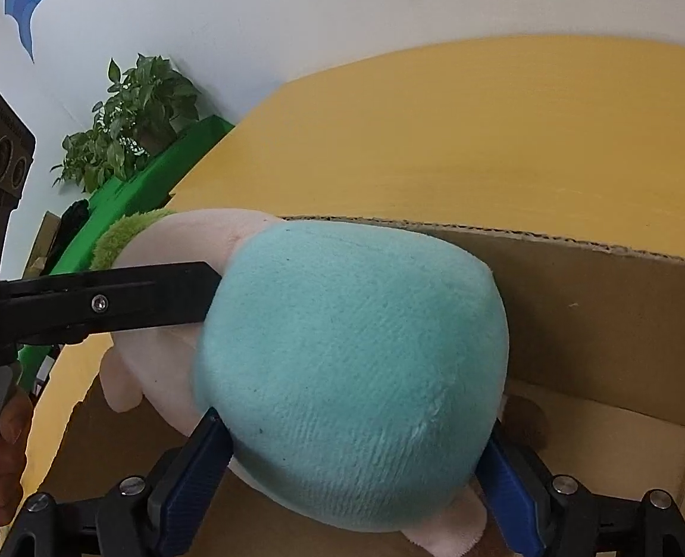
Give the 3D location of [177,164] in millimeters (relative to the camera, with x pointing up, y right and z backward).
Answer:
(358, -502, -1006)

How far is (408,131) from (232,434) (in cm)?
28.6

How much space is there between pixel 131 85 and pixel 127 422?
1.06 m

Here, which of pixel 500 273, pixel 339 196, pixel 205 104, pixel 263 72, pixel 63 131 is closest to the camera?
pixel 500 273

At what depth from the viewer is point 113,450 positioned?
0.20m

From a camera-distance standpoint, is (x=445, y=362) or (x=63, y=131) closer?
(x=445, y=362)

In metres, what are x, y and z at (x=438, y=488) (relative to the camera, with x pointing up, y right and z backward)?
(-0.058, 0.027, -0.088)

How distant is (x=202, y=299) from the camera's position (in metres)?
0.12

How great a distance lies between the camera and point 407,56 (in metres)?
0.49

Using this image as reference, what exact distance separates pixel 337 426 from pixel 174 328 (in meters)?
0.07

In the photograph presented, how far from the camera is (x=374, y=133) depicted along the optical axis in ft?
1.09

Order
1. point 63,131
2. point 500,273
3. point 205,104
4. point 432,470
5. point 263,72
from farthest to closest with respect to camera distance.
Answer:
point 63,131 → point 205,104 → point 263,72 → point 500,273 → point 432,470

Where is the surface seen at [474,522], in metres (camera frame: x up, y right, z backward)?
(-0.083, 0.046, -0.100)

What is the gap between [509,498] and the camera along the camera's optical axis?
0.07 metres

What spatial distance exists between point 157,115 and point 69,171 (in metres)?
1.22

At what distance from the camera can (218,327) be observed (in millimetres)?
110

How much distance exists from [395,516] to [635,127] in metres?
0.28

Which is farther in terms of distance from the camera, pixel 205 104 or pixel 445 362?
pixel 205 104

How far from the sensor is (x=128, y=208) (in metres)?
0.92

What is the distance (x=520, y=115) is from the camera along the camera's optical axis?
0.812 ft

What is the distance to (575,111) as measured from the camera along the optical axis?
0.22 meters

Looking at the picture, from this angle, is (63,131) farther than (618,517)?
Yes
